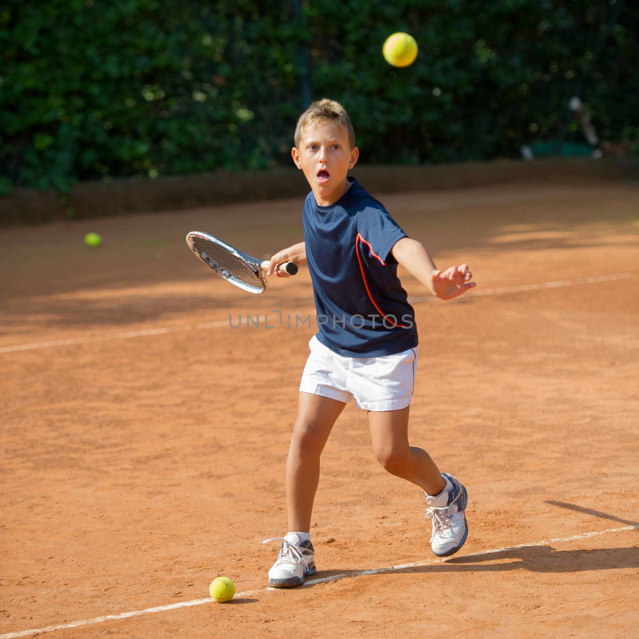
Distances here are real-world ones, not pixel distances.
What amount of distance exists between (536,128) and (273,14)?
6.97 m

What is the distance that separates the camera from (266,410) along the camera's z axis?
9680 millimetres

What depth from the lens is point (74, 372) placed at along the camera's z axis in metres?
11.4

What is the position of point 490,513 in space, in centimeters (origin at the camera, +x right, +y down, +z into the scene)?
(67, 76, 697)

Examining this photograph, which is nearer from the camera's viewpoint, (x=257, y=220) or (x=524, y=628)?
(x=524, y=628)

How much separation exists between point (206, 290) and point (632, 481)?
8.75 meters

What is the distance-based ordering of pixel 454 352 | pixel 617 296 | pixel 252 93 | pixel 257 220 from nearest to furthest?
1. pixel 454 352
2. pixel 617 296
3. pixel 257 220
4. pixel 252 93

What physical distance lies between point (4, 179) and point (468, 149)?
35.9 ft

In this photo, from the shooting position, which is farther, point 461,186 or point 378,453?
point 461,186

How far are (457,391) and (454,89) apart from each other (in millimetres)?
22674

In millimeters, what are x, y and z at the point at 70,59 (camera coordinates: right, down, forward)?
(-3766, -3929, 26797)

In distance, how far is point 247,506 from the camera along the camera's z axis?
7277 millimetres

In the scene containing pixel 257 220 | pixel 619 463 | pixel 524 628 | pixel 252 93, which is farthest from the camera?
pixel 252 93

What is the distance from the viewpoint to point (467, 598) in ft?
18.2

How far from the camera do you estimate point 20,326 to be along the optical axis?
1380 centimetres

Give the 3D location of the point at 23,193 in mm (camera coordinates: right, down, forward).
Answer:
(-4230, -1802, 25344)

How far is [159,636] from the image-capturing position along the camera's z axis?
521cm

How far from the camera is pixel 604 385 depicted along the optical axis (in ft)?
32.9

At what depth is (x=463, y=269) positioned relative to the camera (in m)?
4.93

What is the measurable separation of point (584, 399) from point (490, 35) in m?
23.2

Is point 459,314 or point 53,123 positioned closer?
point 459,314

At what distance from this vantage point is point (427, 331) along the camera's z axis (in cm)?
1283

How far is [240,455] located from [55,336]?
5.07m
